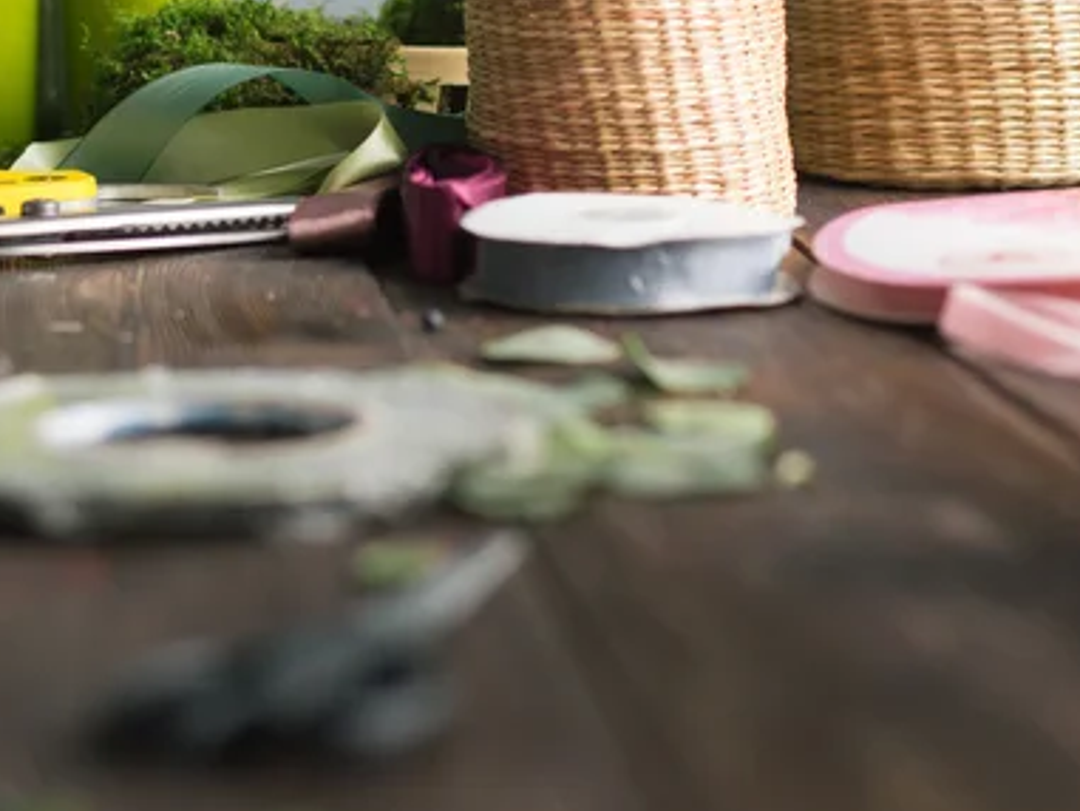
**How far should the jaws open to grab the purple object on table at x=446, y=205?**
0.03 m

